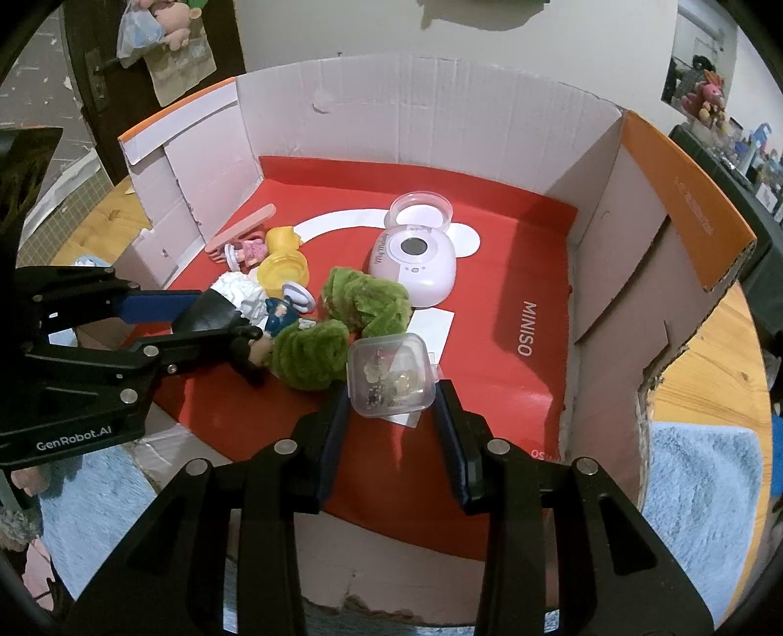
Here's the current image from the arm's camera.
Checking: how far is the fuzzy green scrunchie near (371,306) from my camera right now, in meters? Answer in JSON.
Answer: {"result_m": 0.128}
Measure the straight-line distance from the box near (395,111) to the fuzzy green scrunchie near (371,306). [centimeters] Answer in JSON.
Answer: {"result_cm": 13.5}
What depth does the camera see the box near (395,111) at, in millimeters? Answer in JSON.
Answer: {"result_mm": 166}
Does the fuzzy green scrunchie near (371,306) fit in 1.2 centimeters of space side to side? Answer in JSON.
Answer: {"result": false}
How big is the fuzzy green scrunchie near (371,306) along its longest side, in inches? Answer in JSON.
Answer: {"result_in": 1.7}
